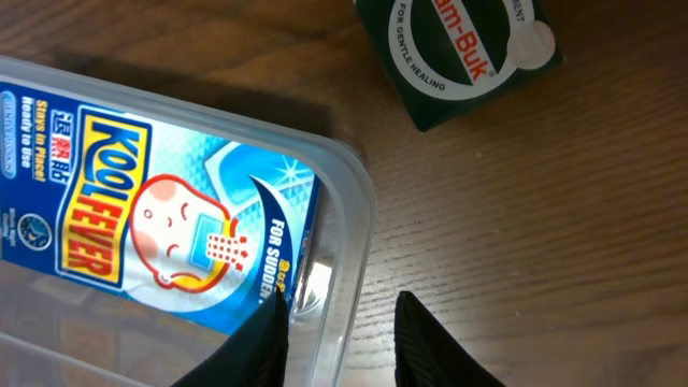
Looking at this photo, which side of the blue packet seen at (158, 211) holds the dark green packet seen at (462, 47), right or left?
right
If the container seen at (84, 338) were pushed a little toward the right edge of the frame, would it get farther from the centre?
no
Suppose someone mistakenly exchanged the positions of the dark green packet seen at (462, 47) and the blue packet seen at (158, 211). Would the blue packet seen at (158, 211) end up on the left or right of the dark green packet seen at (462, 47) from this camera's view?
right
